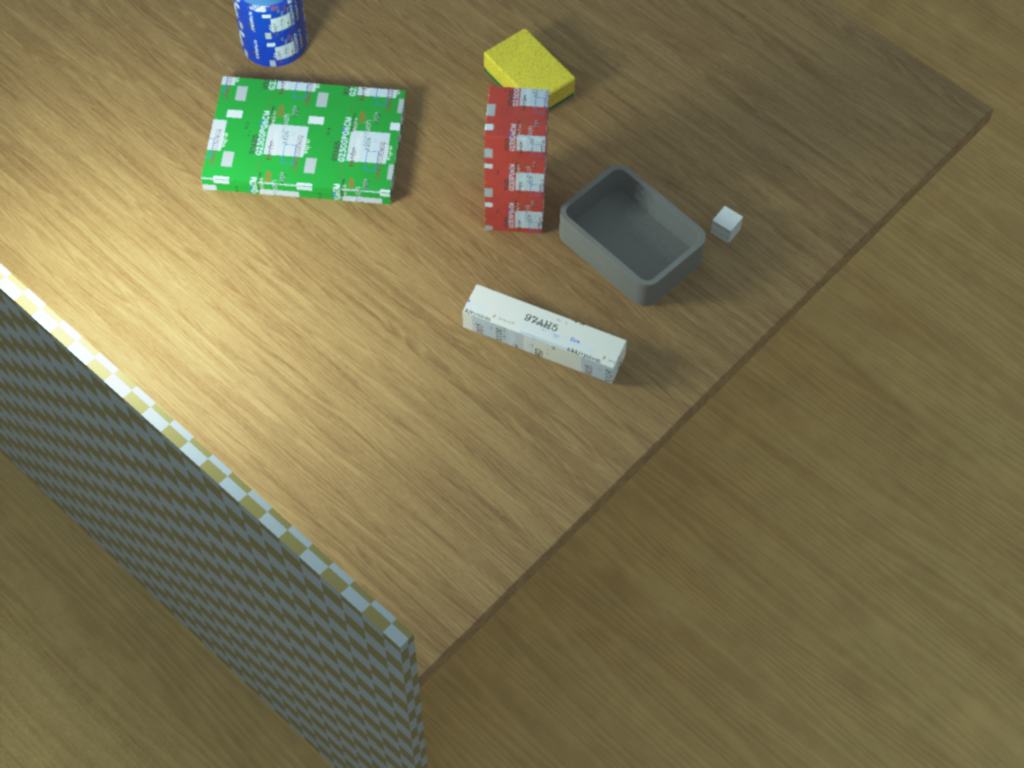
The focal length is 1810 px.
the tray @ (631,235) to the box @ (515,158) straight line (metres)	0.21
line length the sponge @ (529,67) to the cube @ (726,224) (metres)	0.35
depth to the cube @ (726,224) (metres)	2.28
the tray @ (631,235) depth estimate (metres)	2.30
